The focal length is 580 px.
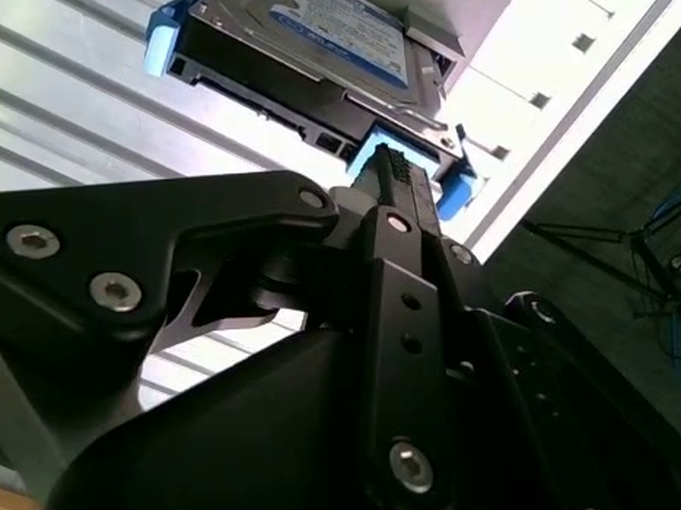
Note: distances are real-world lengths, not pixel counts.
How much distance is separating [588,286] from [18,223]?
58.27 inches

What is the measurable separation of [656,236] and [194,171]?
1.265m

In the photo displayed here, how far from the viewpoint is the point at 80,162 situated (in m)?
0.380

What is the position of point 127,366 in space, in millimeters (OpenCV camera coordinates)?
(-27, 14, 74)

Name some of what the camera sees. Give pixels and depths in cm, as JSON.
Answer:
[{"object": "disk", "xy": [309, 44], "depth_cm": 19.9}]

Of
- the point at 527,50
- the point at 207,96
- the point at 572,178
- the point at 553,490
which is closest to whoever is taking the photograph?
the point at 553,490

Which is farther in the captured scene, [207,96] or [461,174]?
[207,96]

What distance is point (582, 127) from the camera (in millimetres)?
346

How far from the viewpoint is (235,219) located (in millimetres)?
98

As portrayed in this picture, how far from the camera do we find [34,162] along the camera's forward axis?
38.1cm

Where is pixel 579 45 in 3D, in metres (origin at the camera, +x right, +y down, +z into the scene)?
(0.137, -0.120, 0.320)

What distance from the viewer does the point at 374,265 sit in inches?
3.94

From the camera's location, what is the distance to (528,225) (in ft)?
4.255

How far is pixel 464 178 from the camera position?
0.634ft

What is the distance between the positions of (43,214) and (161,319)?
2.3 cm

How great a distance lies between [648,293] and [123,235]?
44.98 inches

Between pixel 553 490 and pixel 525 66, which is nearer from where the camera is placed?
pixel 553 490

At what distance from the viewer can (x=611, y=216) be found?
4.303 feet
